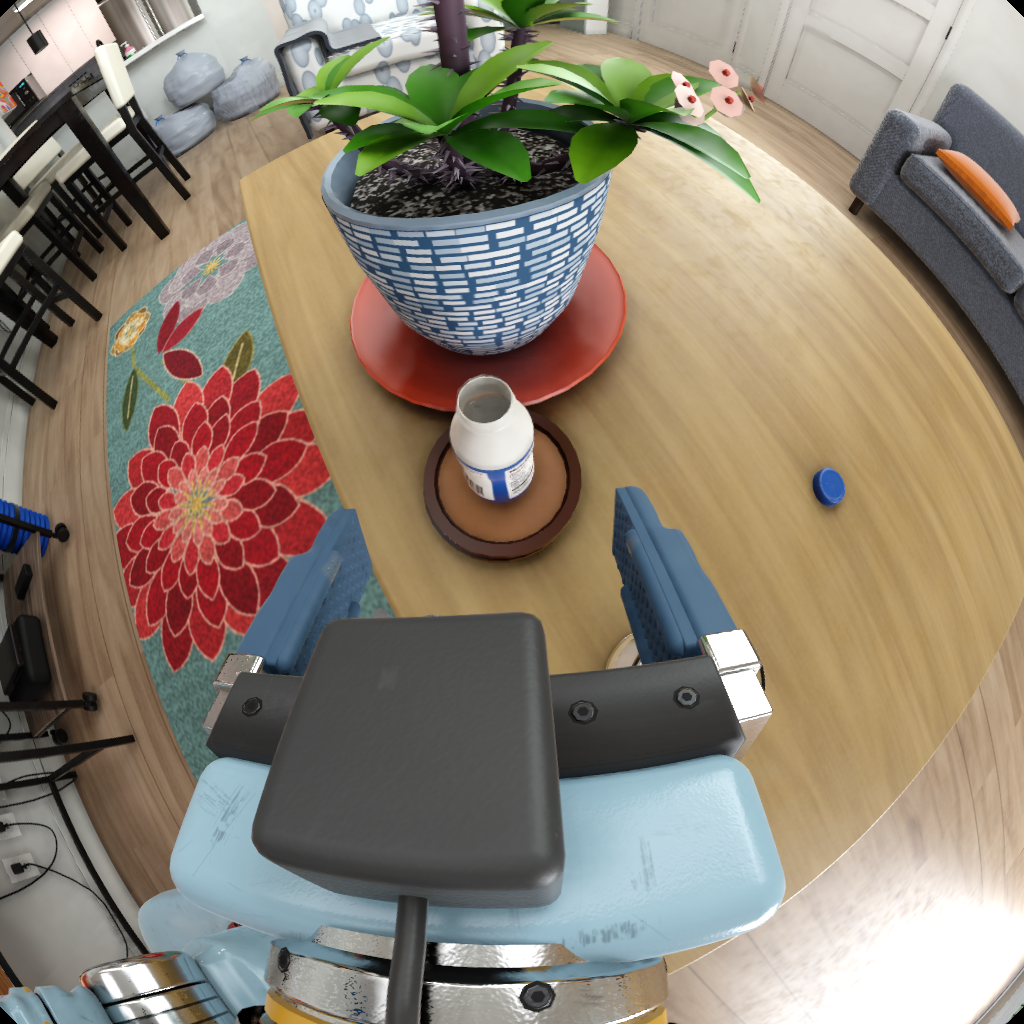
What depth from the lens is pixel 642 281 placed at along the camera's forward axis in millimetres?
368

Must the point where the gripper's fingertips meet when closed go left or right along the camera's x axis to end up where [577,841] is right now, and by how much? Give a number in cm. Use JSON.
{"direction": "right", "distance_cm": 1.8}

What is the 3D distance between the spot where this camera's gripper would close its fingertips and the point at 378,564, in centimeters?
17.9

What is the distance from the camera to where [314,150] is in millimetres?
492

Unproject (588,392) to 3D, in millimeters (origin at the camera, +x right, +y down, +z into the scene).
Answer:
(62, -97, 337)

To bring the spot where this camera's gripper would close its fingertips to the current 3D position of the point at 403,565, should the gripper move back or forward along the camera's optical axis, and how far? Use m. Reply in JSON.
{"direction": "forward", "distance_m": 0.150}

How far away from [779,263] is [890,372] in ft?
0.60

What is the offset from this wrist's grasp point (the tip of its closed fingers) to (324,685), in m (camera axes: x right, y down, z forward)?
(-0.013, 0.014, -0.112)

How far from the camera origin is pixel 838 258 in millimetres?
383

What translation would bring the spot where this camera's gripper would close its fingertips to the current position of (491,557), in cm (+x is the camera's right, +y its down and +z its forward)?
(-0.4, 2.4, 13.3)

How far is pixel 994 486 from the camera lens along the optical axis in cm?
29.4

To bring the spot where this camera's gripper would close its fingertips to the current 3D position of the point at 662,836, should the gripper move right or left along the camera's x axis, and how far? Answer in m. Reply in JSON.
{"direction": "right", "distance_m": 0.030}

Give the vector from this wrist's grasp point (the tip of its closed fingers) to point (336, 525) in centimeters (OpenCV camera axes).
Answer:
(-5.2, -0.2, -1.7)

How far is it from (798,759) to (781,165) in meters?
0.83

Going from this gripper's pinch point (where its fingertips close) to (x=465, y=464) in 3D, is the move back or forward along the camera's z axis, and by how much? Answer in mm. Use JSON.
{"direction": "forward", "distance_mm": 73}

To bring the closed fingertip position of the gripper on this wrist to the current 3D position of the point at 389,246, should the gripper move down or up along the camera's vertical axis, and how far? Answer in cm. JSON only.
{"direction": "up", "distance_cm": 15.1}

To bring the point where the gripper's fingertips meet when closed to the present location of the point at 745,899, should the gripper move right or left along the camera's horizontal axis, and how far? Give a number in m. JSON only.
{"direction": "right", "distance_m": 0.039}

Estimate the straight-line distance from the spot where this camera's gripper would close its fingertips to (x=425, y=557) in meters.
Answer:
0.16

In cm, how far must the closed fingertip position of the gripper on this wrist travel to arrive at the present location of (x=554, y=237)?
16.9

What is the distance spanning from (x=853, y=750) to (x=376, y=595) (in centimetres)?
75.3
